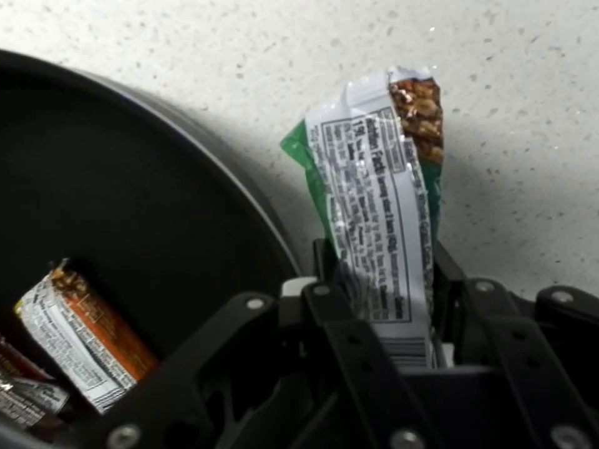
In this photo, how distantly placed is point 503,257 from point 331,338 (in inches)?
6.66

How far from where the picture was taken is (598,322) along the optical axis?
111mm

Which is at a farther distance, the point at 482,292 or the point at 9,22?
the point at 9,22

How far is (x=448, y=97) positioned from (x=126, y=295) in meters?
0.200

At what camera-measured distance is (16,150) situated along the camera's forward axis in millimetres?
234

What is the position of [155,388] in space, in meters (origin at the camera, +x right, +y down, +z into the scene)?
(-0.028, 0.033, 0.090)

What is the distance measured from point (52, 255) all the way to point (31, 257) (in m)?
0.013

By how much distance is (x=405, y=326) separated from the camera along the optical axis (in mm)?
152

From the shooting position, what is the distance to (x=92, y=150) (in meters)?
0.230

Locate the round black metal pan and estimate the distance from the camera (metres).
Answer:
[34,169], 0.237 metres

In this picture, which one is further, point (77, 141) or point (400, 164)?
point (77, 141)

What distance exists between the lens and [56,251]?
253 millimetres

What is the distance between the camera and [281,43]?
20.7cm

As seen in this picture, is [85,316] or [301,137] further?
[85,316]

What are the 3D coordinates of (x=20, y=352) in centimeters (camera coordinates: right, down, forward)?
(-17.1, 7.8, 27.8)

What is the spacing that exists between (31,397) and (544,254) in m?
0.287

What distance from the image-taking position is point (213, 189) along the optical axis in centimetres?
23.0

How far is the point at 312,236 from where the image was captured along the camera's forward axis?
0.240 metres
